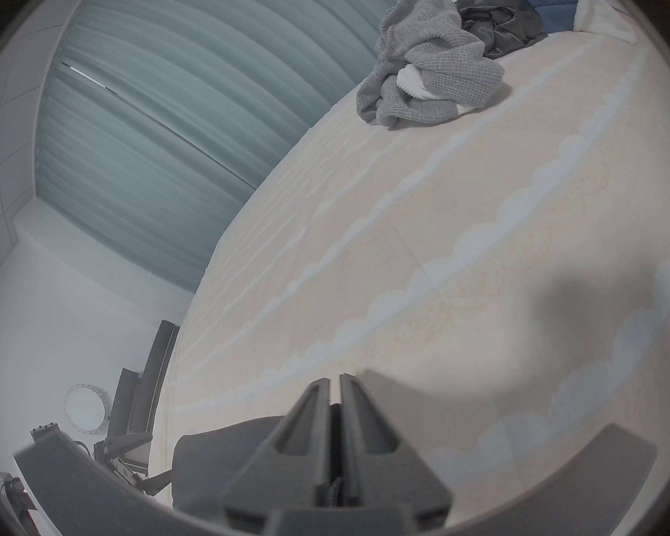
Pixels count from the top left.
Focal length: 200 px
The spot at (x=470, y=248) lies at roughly 9cm from the camera.
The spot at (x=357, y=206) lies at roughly 18cm from the camera.
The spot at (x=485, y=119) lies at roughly 11cm from the camera.
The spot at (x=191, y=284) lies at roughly 203cm from the camera.
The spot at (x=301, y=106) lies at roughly 104cm from the camera.
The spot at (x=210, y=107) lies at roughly 93cm from the camera.
